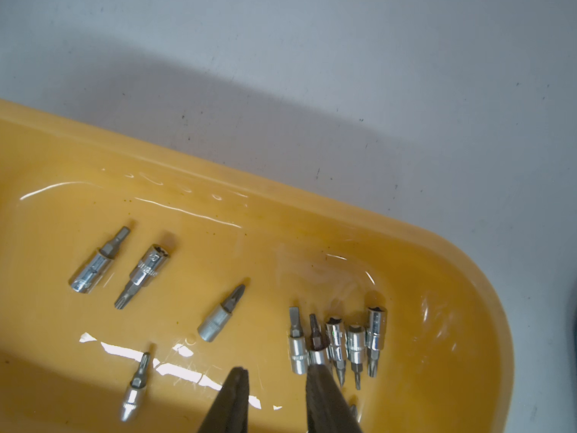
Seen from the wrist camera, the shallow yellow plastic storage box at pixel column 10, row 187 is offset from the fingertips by 5.2 inches to the left.
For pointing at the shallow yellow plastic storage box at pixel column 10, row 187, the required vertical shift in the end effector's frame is up.
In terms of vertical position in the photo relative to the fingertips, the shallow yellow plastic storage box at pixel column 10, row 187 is further up.
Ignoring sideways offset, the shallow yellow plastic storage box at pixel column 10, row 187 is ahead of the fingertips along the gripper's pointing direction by 2.6 inches.
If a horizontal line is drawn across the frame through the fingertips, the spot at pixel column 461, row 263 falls above it.
